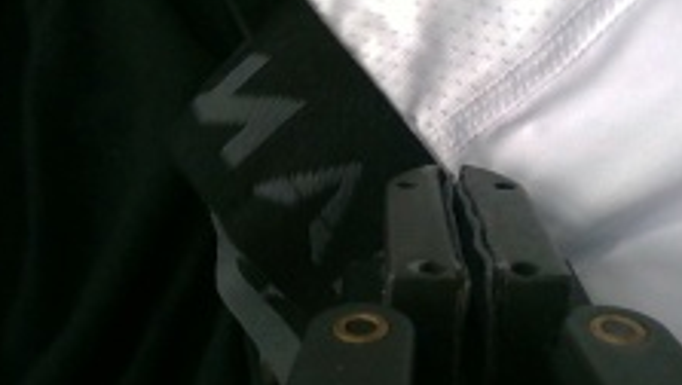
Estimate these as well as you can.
Of the spot at pixel 396,325 and the spot at pixel 548,4, the shallower in depth is the spot at pixel 396,325.
Of the spot at pixel 386,123 and the spot at pixel 84,157, the shallower in depth is the spot at pixel 386,123.
Of the spot at pixel 4,178 and the spot at pixel 414,35, the shallower in depth is the spot at pixel 414,35.
The spot at pixel 552,282 is at a depth of 7.4 cm.
Between the spot at pixel 84,157 and the spot at pixel 552,282, the distance is 18.7 cm.
The actual distance between the spot at pixel 414,35 and the spot at pixel 4,178 is close to 17.0 cm.
A string stretched from the spot at pixel 548,4 to the spot at pixel 396,325 would measure 8.5 cm.
